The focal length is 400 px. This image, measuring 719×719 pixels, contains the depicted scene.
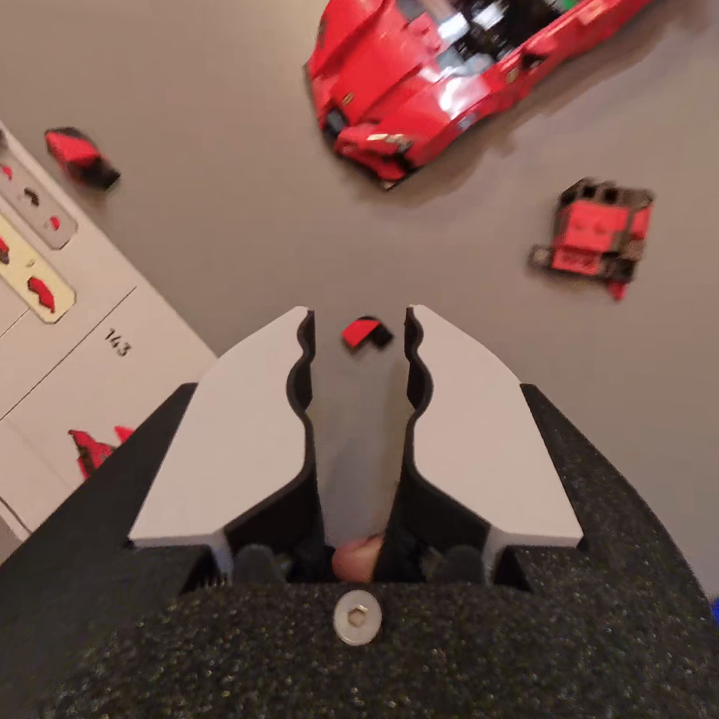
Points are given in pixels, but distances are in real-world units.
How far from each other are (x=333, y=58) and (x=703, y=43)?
0.149 m

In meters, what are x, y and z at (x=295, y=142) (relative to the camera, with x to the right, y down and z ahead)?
(-0.028, -0.095, 0.171)

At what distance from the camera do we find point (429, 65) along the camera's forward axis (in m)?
0.141

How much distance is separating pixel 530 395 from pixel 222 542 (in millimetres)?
69

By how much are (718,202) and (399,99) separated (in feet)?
0.446

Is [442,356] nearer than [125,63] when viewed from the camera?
Yes

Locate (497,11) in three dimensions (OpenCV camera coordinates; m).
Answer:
(0.055, -0.139, 0.153)

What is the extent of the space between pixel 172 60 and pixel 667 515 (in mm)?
288

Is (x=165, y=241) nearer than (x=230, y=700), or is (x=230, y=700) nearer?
(x=230, y=700)

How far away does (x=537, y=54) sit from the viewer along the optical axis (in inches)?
5.22

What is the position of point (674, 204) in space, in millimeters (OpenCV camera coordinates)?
(129, -64, 160)

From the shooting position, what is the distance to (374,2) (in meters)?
0.139

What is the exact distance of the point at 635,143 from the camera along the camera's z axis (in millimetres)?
159

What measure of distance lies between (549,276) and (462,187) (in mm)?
53

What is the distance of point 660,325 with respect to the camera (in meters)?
0.164

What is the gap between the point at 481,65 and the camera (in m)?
0.141

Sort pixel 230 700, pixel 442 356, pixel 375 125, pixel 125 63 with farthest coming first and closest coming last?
pixel 125 63 → pixel 375 125 → pixel 442 356 → pixel 230 700

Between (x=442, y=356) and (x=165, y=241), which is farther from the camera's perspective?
(x=165, y=241)

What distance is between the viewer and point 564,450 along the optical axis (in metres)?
0.078

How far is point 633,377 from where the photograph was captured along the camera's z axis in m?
0.166

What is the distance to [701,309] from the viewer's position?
162mm

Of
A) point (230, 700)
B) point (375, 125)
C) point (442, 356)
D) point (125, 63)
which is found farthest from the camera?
point (125, 63)

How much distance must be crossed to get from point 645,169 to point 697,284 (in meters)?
0.052
